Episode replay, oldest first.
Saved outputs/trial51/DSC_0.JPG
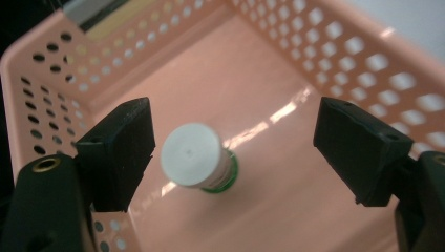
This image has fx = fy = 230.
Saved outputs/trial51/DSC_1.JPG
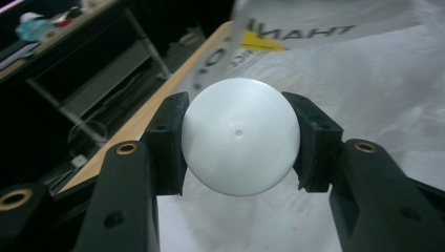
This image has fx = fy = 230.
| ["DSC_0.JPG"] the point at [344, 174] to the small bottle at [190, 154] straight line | 85 millimetres |
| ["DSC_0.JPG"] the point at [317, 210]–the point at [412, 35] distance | 162 millimetres |
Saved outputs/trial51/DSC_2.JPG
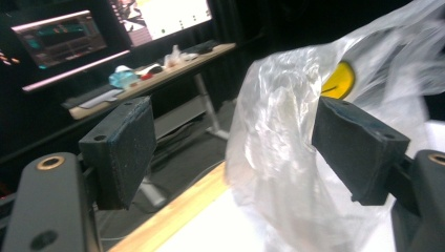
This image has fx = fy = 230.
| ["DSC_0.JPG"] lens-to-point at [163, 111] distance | 224 millimetres |
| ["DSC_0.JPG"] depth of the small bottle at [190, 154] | 141 millimetres |
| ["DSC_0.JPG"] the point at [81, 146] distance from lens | 69 millimetres |
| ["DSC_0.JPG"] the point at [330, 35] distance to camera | 137 millimetres |
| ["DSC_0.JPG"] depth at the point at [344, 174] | 90 millimetres |
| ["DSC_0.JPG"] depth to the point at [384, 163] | 71 millimetres |
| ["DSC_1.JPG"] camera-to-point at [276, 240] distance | 230 millimetres |
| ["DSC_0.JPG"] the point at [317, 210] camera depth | 160 millimetres |
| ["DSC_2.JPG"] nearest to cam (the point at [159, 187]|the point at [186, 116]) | the point at [159, 187] |
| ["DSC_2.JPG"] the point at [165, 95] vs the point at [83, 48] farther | the point at [165, 95] |
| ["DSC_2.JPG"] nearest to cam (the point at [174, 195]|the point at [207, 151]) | the point at [174, 195] |
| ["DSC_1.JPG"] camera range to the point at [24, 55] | 935 millimetres |
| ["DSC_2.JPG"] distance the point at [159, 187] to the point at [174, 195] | 167 millimetres |
